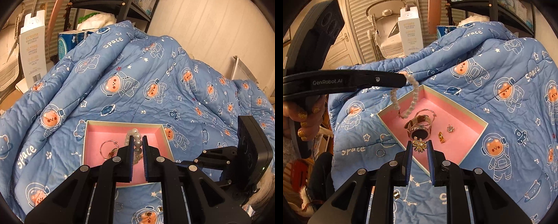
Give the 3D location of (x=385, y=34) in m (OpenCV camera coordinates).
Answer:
(-0.427, -0.991, 0.948)

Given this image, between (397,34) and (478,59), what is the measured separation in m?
1.185

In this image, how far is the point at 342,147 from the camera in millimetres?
222

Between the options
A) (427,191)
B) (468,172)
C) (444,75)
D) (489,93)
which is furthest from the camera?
(444,75)

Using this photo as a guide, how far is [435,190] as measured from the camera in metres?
0.160

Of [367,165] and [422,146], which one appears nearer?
[422,146]

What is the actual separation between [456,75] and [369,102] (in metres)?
0.279

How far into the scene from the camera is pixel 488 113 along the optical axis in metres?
0.254

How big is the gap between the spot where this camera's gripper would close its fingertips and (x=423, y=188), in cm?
10.5

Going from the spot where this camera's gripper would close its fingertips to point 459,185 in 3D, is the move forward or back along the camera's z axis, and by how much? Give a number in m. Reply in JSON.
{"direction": "back", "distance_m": 0.078}

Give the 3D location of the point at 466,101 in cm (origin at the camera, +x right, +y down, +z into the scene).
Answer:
(13.7, -4.4, 29.1)

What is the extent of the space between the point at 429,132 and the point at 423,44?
1.659 feet

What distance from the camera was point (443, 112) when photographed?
27.3 centimetres

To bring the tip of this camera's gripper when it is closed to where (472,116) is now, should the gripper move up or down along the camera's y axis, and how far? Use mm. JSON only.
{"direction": "up", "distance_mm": 35}

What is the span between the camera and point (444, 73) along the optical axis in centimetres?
30.4

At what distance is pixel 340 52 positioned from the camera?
128.8 centimetres

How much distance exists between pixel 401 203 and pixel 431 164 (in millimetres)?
149

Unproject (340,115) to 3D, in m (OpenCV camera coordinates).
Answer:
(-0.282, -0.004, 0.299)

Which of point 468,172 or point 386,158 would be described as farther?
point 386,158

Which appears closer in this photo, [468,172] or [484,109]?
[468,172]

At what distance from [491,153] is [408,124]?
0.202 metres

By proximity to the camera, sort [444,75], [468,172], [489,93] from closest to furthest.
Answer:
[468,172], [489,93], [444,75]

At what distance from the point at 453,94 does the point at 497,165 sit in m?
0.237

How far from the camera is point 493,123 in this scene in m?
0.232

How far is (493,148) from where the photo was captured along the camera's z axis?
0.190m

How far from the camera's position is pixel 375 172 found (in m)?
0.070

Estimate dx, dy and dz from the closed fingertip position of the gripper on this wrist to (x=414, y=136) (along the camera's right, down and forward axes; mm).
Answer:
(-13, 6, 86)
